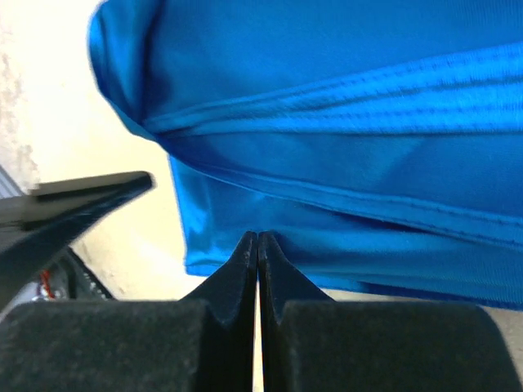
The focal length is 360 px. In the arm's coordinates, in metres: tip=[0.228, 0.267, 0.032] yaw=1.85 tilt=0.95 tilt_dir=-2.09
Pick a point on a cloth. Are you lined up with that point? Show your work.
Cloth: at (376, 128)
Going straight down, the gripper lands at: (285, 227)
Offset right in the picture ~ 0.041 m
Offset up in the picture ~ 0.046 m
Picture right, in the arm's axes = (cos(yaw), sin(yaw)) = (cos(1.85), sin(1.85)) = (-0.276, 0.961)
Picture up, in the arm's axes = (-sin(yaw), cos(yaw)) = (-0.961, -0.276)
Move = offset right * picture right + offset up * picture up = 0.041 * (-0.276, 0.961) + 0.046 * (-0.961, -0.276) = (-0.056, 0.027) m
New position = tip + move = (0.228, 0.267) + (-0.056, 0.027) = (0.172, 0.294) m
Length of the move = sqrt((-0.056)**2 + 0.027**2) = 0.062 m
Lined up (within 0.02 m)? 0.062 >= 0.02, so no
